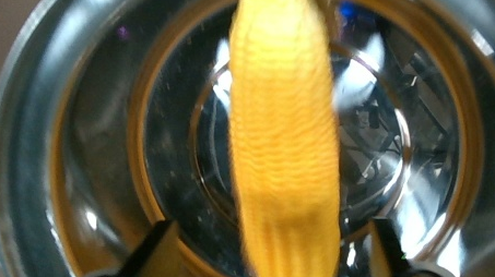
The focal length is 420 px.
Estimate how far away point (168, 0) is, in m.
0.171
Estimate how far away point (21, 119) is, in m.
0.167
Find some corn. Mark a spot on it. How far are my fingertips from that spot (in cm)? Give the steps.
Where the fingertips would meet: pixel (275, 232), depth ≈ 16.4 cm
Corn: pixel (281, 132), depth ≈ 16.6 cm
Ahead = object depth - fingertip depth = 16.6 - 16.4 = 0.2 cm
Right of the fingertips ≈ 0.2 cm
Down from the fingertips ≈ -3.9 cm
Straight-line distance = √(ahead² + right² + down²) = √(0.2² + 0.2² + (-3.9)²) = 3.9 cm
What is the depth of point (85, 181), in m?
0.190
